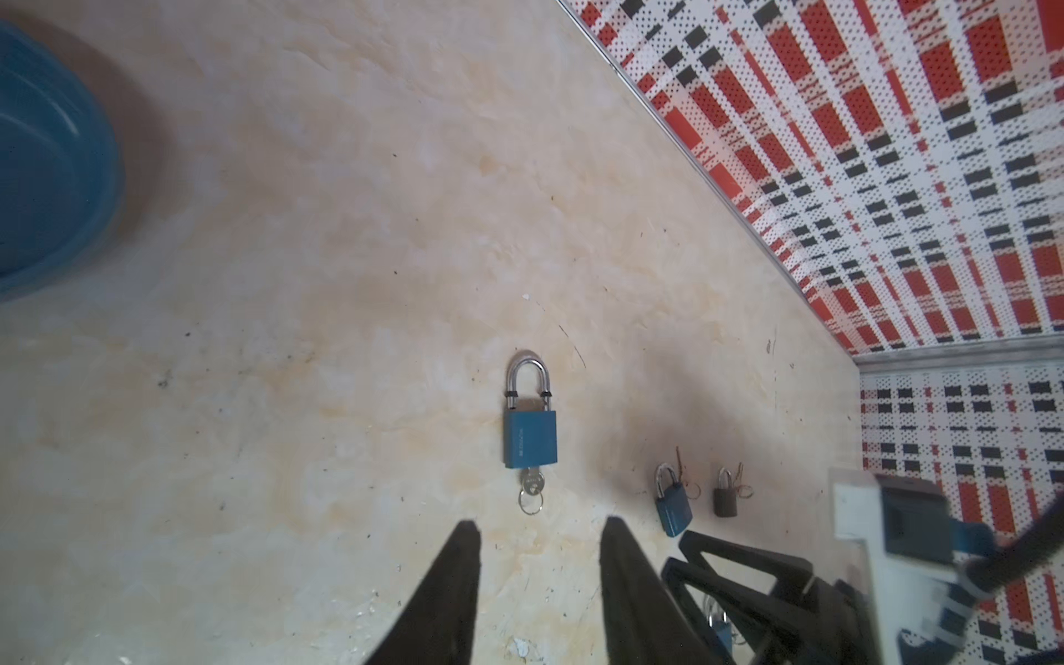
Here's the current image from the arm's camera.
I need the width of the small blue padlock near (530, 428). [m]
0.04

